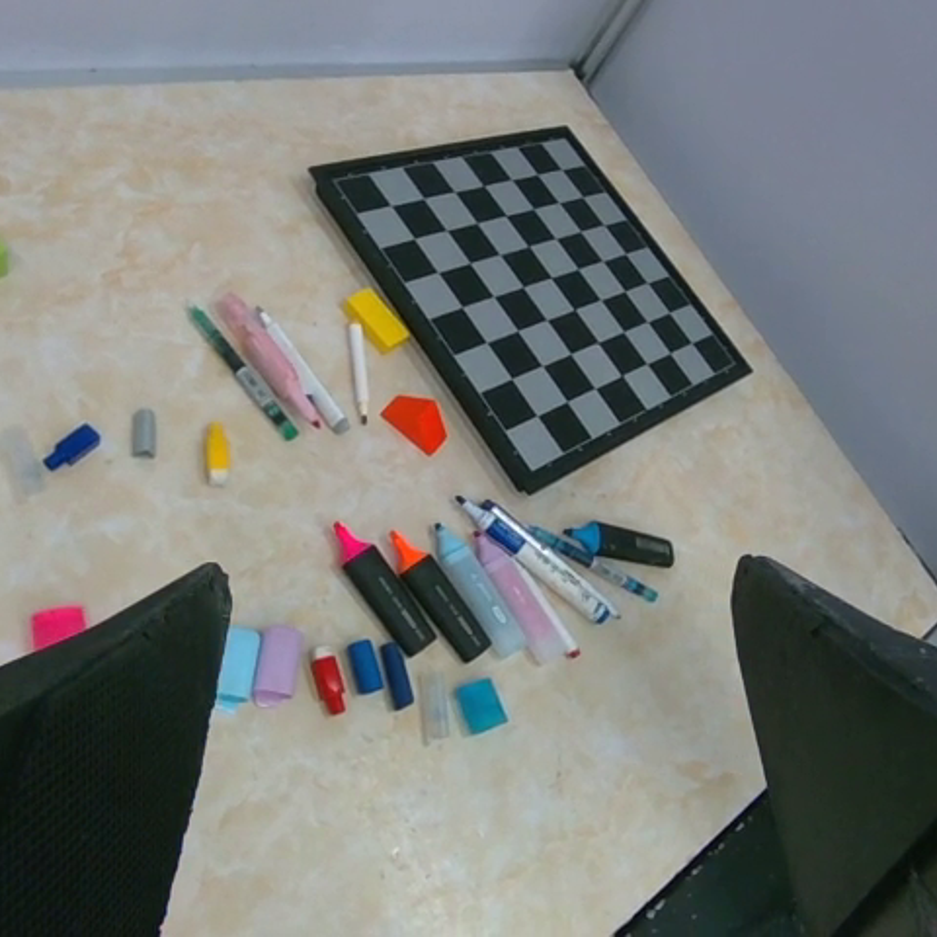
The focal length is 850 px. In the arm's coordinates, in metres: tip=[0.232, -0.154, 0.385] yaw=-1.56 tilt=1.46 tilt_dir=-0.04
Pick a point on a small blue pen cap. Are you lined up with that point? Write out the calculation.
Small blue pen cap: pixel (360, 652)
Going straight down, the gripper lands at: (184, 865)
Offset right in the picture ≈ 0.079 m
Offset up in the picture ≈ 0.123 m
Picture right, in the arm's axes = (cos(yaw), sin(yaw)) = (cos(-1.56), sin(-1.56)) = (0.011, -1.000)
Picture up, in the arm's axes = (-sin(yaw), cos(yaw)) = (1.000, 0.011)
Move = offset right × picture right + offset up × picture up = 0.079 × (0.011, -1.000) + 0.123 × (1.000, 0.011) = (0.124, -0.078) m
New position = tip + move = (0.232, -0.154) + (0.124, -0.078) = (0.356, -0.232) m
Length of the move = √(0.124² + (-0.078)²) = 0.146 m
Lined up (within 0.02 m)? 0.146 ≥ 0.02, so no
